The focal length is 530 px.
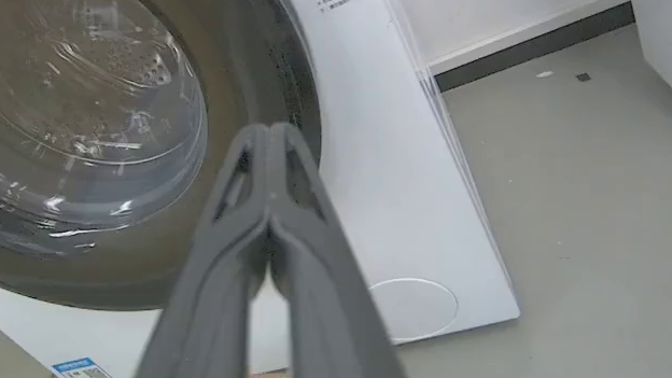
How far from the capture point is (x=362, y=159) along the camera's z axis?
1.584 ft

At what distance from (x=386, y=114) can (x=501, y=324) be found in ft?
1.125

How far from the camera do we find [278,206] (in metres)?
0.087

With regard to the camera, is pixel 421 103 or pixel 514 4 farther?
pixel 514 4

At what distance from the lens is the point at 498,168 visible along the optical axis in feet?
2.771

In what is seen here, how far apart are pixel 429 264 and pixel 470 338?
0.499 feet

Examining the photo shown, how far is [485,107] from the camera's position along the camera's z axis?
958 millimetres

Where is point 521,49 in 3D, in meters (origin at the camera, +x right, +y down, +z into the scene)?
(0.327, -0.250, 0.959)

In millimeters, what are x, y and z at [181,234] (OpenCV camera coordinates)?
(-148, 44, 505)

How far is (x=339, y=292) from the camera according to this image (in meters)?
0.074

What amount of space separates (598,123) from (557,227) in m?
0.197

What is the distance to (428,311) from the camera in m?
0.628

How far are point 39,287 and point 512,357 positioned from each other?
523mm

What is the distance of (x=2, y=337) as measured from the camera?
108.1 cm

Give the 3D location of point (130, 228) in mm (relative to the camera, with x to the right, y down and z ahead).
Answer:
(-208, 41, 525)

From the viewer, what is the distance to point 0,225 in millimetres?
524

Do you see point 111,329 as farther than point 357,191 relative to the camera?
Yes

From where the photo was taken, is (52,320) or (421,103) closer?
(421,103)

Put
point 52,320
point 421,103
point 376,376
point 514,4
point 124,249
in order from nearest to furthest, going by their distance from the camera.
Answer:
point 376,376 → point 421,103 → point 124,249 → point 52,320 → point 514,4

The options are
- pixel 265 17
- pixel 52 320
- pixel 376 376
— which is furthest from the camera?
pixel 52 320

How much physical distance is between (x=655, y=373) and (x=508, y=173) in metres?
0.327

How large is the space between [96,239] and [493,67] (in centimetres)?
75.0

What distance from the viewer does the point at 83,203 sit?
550mm
